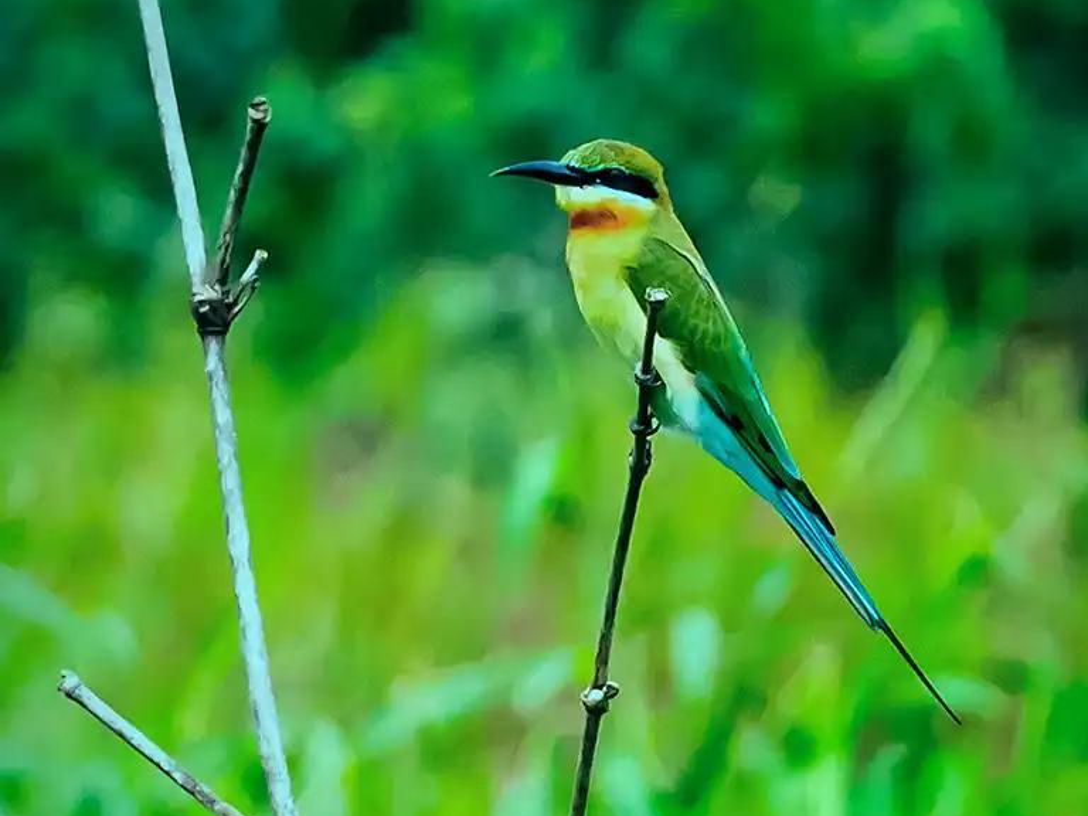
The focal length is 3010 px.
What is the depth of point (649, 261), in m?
1.077
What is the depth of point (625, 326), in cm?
109.7
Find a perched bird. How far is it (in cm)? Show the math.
Position in the image: (686, 339)
Opposite edges: (568, 152), (956, 723)
Size in the image = √((956 - 568)² + (723 - 152)²) = 690 px
Real size ≈ 25.0 cm
Depth = focal length × real size / size in the image = 3010 × 25.0 / 690 = 109.1 cm
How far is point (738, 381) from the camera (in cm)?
111.7
